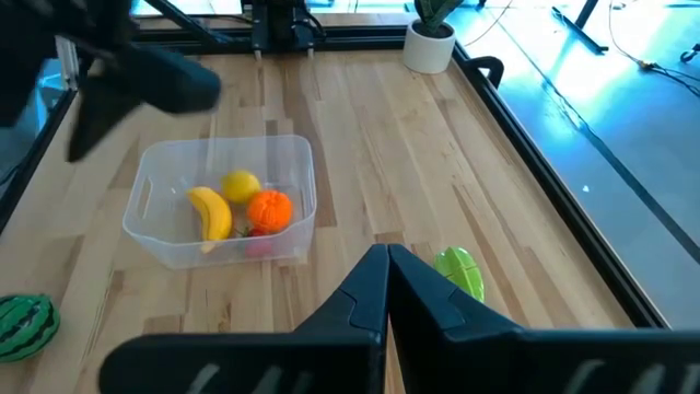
After a pan to centre the lemon that goes twice as far as needed, on which side of centre does the lemon end up, left or right?
right

If the gripper moved right, as seen from its wrist camera, would that carry it toward the lemon?
no

Suppose the tupperware and a cup placed at the exact middle of the image trade positions. Which way does the cup travel, right or left?
left

